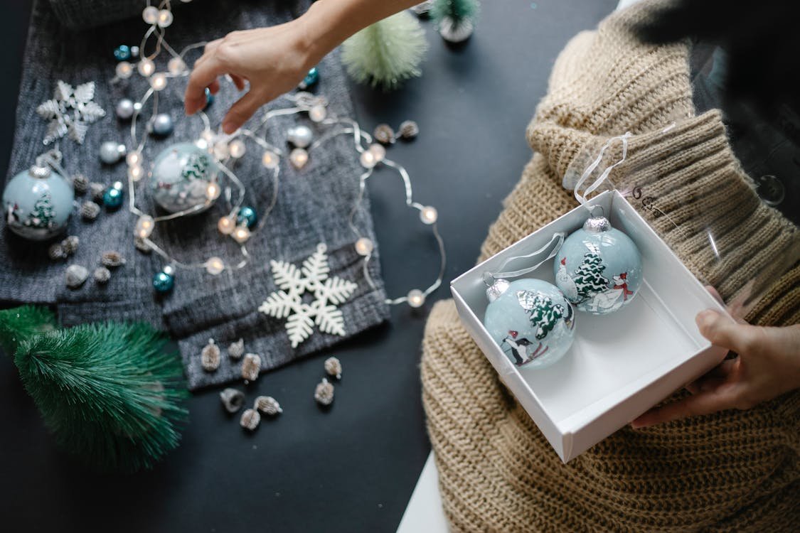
<question>What's the camera's distance to the white gift box at [604, 342]?
[A] 1.400m
[B] 0.877m</question>
<answer>[B] 0.877m</answer>
<question>Need to know how much deeper the point at [269, 277] is than the white ribbon loop at [595, 166].
[A] 0.721m
[B] 0.206m
[C] 1.347m
[D] 0.386m</question>
<answer>[B] 0.206m</answer>
<question>Along the viewing direction, how far away is the small glitter snowflake at [309, 284]?
[A] 3.432m
[B] 1.943m
[C] 1.101m</question>
<answer>[C] 1.101m</answer>
<question>I want to know how far the white gift box at [604, 342] is from the small glitter snowflake at [309, 284].
[A] 0.350m
[B] 0.593m</question>
<answer>[A] 0.350m</answer>
<question>Distance from the white ribbon loop at [595, 166] to the point at [269, 277]?
[A] 0.084m
[B] 0.179m
[C] 0.381m</question>
<answer>[C] 0.381m</answer>
